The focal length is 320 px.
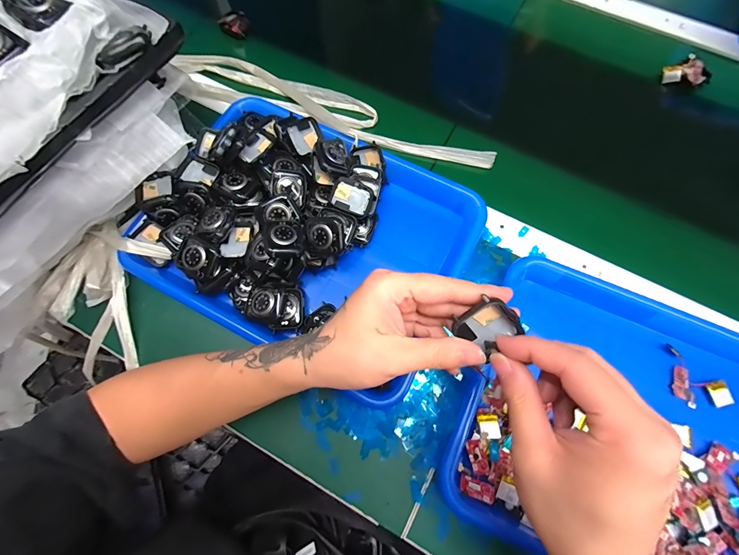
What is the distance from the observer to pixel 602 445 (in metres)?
0.146

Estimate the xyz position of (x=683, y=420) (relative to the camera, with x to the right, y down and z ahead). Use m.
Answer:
(0.300, 0.136, 0.302)

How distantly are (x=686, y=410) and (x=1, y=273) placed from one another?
62.5cm

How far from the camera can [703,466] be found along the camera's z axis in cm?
27.9

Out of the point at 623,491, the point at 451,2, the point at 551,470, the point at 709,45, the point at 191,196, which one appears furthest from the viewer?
the point at 451,2

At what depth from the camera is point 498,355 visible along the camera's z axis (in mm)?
199

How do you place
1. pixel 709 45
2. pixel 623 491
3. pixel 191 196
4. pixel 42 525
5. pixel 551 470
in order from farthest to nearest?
pixel 709 45, pixel 191 196, pixel 42 525, pixel 551 470, pixel 623 491

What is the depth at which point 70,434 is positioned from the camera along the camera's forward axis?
23.5 cm

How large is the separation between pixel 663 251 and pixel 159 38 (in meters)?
0.736

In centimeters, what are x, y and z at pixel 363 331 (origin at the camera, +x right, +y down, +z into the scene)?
(-0.4, 3.5, 20.4)

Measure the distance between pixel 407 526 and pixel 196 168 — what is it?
42.2 centimetres

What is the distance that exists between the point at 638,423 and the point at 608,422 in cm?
1.1

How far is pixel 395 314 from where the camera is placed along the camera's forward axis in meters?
0.207

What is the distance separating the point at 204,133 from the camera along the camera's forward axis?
0.360 m

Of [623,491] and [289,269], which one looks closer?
[623,491]

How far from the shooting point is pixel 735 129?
482mm

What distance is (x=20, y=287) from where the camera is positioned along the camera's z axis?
27.8cm

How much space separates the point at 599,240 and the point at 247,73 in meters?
0.665

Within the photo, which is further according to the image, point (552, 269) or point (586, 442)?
point (552, 269)

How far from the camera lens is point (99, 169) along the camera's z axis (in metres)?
0.296

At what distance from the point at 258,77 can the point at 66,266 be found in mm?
326

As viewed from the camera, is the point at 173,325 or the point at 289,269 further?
the point at 173,325

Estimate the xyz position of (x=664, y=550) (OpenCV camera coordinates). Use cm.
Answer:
(23.4, 21.6, 25.1)
